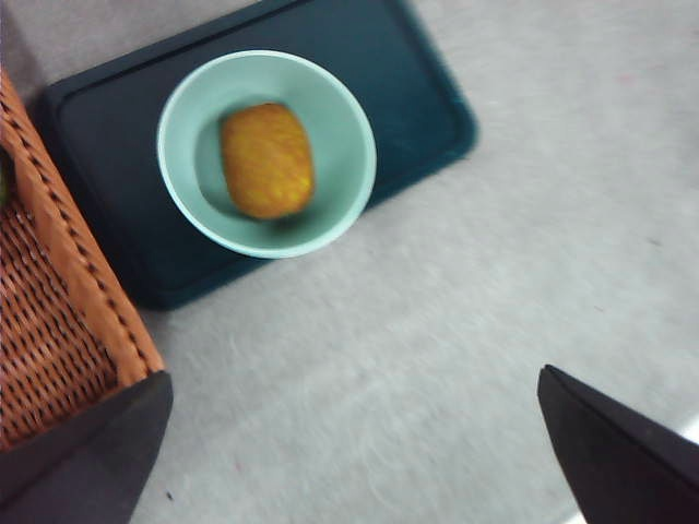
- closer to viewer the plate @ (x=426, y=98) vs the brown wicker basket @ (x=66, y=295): The brown wicker basket.
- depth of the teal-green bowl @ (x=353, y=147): 31.2cm.
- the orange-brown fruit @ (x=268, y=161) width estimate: 5.4cm.
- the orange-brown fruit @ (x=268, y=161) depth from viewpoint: 29.9cm.
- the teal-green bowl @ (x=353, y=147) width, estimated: 12.7cm.
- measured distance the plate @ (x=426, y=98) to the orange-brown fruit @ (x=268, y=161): 14.3cm.
